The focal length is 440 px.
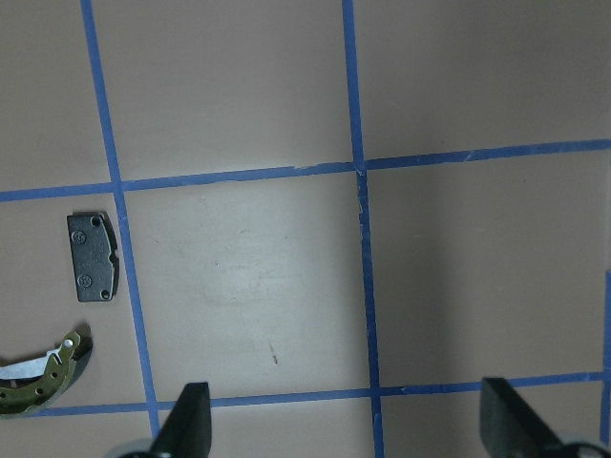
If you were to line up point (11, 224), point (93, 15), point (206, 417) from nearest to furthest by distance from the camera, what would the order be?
point (206, 417) → point (93, 15) → point (11, 224)

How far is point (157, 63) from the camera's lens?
0.415 metres

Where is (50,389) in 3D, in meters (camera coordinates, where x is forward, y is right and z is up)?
(0.459, -0.268, -0.165)

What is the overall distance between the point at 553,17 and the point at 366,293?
30.7cm

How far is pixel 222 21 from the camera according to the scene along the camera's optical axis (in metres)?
0.407

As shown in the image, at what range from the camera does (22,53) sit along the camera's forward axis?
0.417 meters

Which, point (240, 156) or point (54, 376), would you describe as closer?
point (240, 156)

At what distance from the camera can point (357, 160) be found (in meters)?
0.426

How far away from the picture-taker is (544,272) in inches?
17.33

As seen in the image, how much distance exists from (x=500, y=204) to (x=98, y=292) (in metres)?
0.408

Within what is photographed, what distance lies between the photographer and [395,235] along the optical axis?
43.8 centimetres

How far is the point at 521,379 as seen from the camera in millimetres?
462

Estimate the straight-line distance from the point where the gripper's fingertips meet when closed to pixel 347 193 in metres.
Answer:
0.288

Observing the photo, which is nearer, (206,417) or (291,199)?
(206,417)

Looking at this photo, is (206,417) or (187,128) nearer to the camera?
(206,417)

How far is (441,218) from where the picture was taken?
433 millimetres

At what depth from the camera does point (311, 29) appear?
1.330 ft

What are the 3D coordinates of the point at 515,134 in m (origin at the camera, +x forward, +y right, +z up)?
(0.417, 0.195, 0.091)

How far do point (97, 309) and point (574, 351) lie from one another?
49.5cm

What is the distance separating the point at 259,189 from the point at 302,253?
77mm

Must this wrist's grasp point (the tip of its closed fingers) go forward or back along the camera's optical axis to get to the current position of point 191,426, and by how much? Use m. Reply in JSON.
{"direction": "back", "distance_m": 0.037}

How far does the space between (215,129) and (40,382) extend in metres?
0.321

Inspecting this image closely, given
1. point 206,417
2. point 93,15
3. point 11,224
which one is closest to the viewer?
point 206,417

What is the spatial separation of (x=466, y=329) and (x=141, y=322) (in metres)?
0.336

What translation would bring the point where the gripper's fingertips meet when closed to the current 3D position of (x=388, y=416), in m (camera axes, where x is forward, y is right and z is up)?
(0.313, 0.073, -0.141)

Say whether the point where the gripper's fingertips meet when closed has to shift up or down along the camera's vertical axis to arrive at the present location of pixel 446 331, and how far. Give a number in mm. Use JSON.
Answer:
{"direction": "down", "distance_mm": 46}

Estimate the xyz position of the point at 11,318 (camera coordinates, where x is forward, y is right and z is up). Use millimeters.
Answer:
(466, -313, -92)
